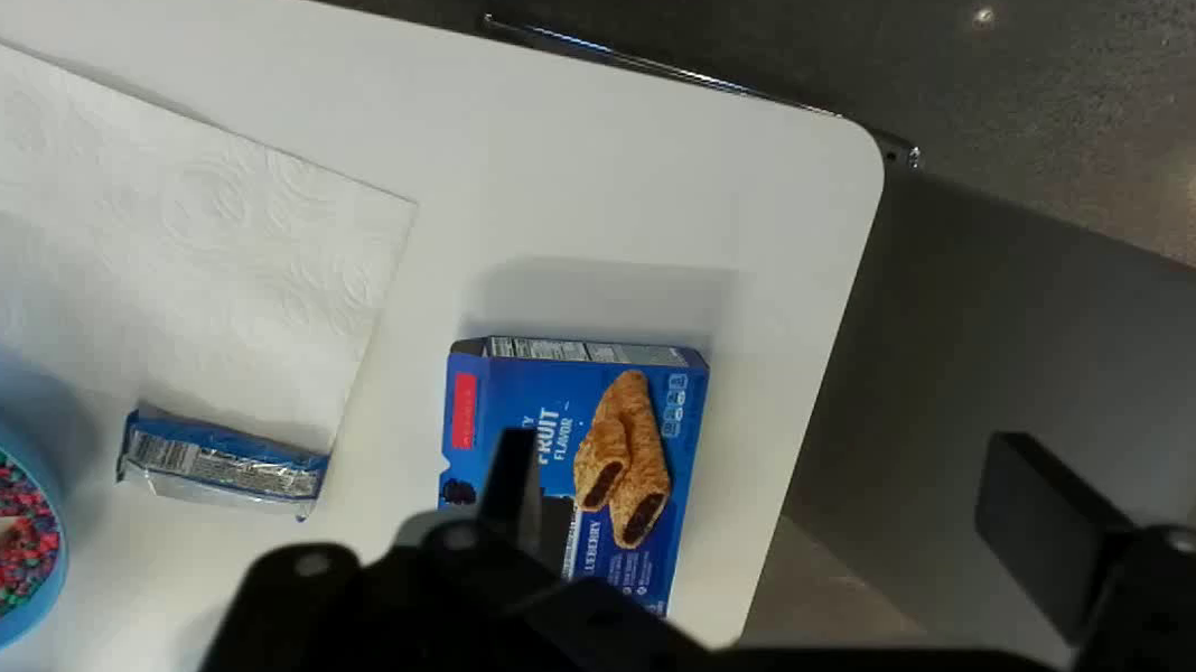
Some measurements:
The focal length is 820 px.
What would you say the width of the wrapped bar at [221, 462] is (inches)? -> About 1.9 in
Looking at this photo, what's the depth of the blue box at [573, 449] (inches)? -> About 21.1 in
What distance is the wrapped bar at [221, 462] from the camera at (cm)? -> About 51.9 cm
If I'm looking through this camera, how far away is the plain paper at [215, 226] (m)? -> About 0.483 m
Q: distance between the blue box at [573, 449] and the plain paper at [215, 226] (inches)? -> About 10.0 in
